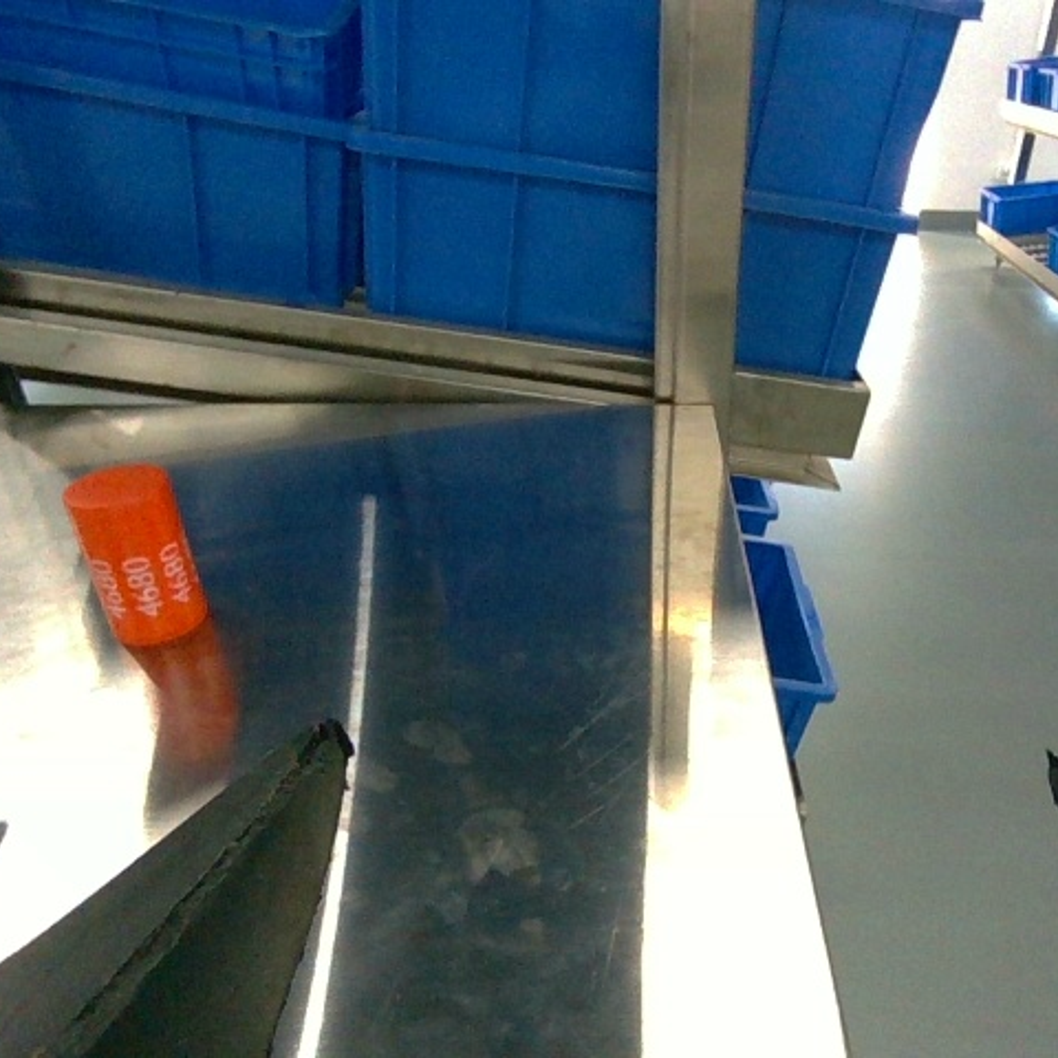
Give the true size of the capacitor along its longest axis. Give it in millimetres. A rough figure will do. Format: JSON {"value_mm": 93}
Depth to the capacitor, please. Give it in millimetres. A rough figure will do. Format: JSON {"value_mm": 430}
